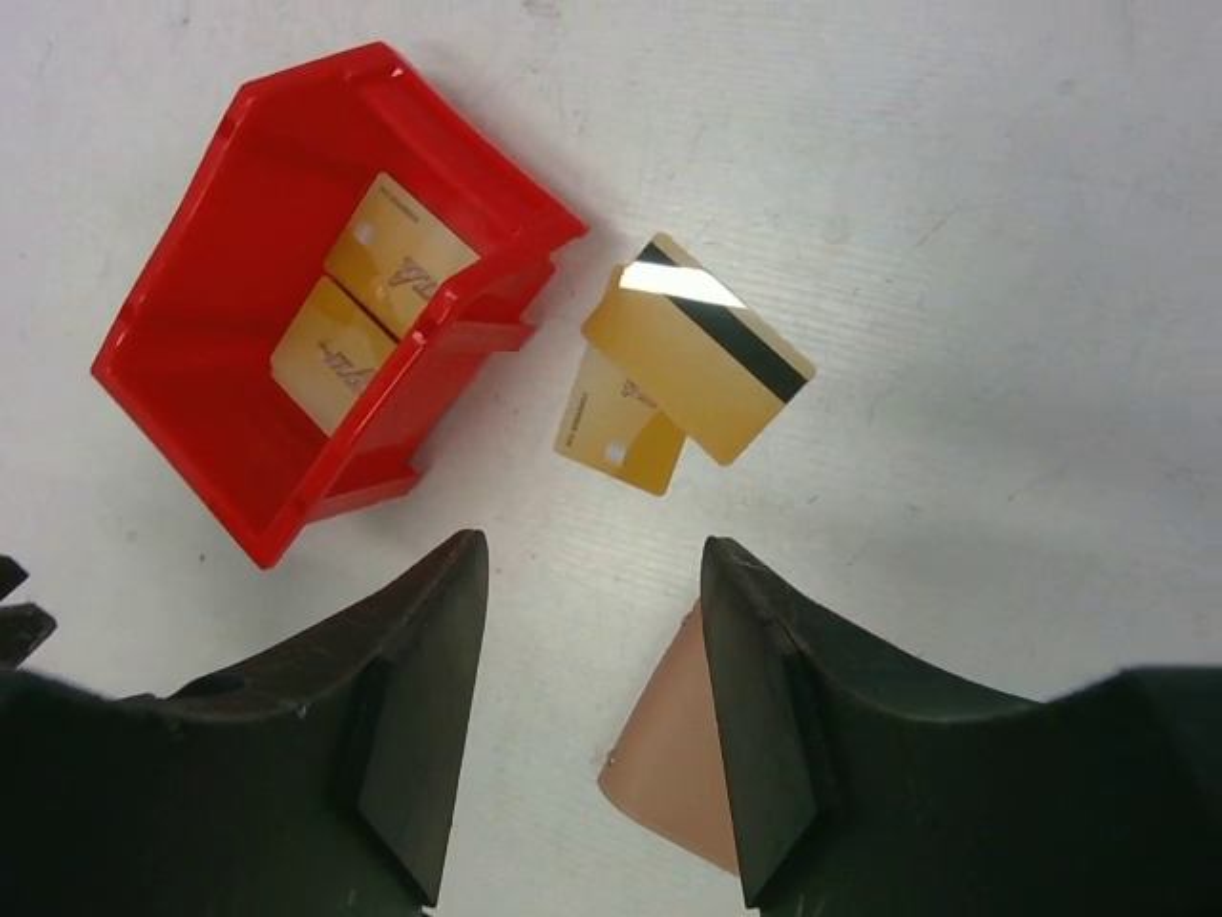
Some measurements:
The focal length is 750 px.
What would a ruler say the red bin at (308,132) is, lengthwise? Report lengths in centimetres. 18 cm.
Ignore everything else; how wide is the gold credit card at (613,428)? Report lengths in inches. 2 in.
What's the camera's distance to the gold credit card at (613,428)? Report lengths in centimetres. 32 cm.
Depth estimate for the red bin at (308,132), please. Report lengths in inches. 12 in.
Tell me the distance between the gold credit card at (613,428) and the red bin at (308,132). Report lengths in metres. 0.17 m.
